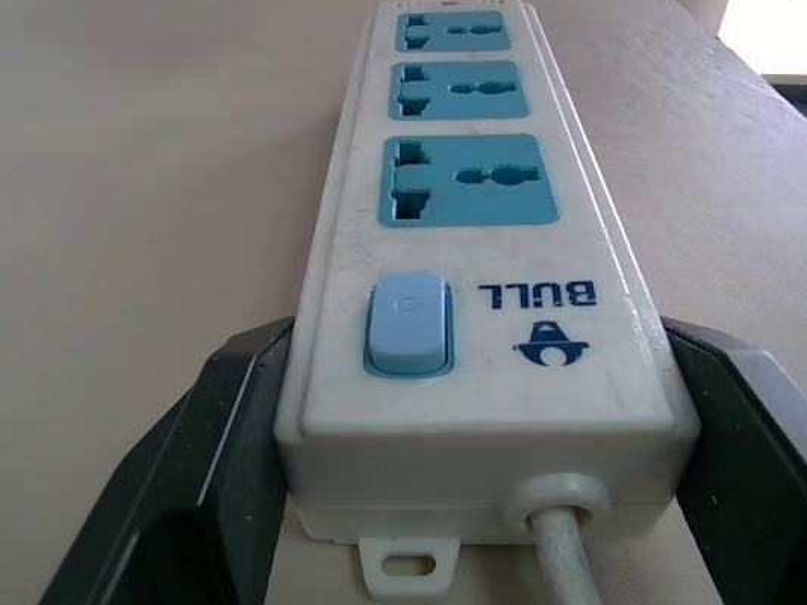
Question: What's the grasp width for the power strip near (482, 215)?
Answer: approx. 5.9 cm

